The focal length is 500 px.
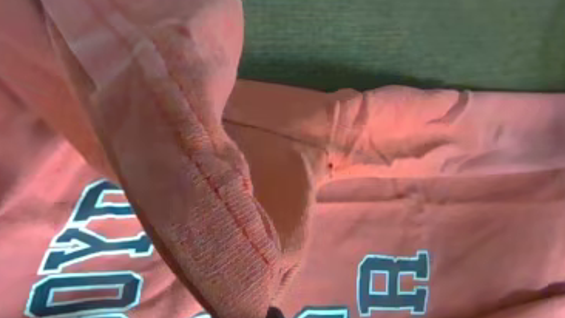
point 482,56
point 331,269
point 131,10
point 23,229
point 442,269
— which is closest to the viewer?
point 131,10

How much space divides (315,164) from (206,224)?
0.166 meters

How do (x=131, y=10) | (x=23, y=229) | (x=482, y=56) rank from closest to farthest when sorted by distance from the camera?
(x=131, y=10)
(x=23, y=229)
(x=482, y=56)

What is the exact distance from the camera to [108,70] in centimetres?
11.4

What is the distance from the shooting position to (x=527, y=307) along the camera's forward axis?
336mm

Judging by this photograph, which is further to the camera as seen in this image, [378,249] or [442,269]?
[442,269]

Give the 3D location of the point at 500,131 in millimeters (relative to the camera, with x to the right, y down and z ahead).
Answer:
(138, -17, 326)

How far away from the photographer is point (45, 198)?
19.1 cm

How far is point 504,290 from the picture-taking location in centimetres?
33.5

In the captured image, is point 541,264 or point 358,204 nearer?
point 358,204

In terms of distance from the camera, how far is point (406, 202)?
294 millimetres

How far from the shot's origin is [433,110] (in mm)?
294

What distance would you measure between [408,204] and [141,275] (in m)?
0.158

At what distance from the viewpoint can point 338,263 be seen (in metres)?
0.271

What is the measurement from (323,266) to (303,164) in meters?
0.057

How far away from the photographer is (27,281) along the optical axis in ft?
0.619

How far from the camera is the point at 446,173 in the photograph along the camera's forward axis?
12.10 inches

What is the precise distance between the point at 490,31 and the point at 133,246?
26.3 cm

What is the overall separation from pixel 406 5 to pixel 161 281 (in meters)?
0.209

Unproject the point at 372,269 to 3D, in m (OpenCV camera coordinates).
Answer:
(0.050, 0.061, 0.282)

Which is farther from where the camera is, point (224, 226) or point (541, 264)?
point (541, 264)

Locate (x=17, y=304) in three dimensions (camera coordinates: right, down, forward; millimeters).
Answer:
(-102, 56, 187)

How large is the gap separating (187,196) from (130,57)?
1.59 inches
